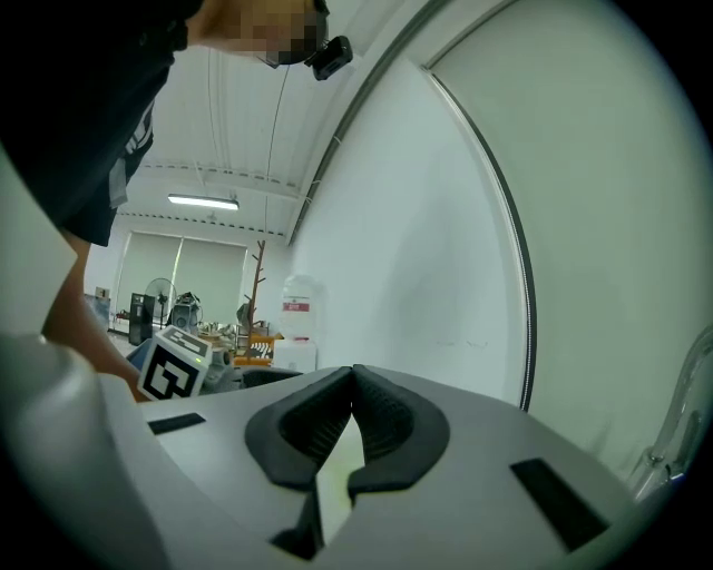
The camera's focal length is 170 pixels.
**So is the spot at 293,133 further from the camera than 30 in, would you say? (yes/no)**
Yes

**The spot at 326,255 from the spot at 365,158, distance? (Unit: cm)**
~67.6 cm

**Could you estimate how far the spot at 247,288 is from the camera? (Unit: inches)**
~131.9 in

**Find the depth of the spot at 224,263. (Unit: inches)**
~126.5 in

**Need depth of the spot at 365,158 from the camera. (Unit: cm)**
~83.5 cm

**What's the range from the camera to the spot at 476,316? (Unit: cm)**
~27.5 cm

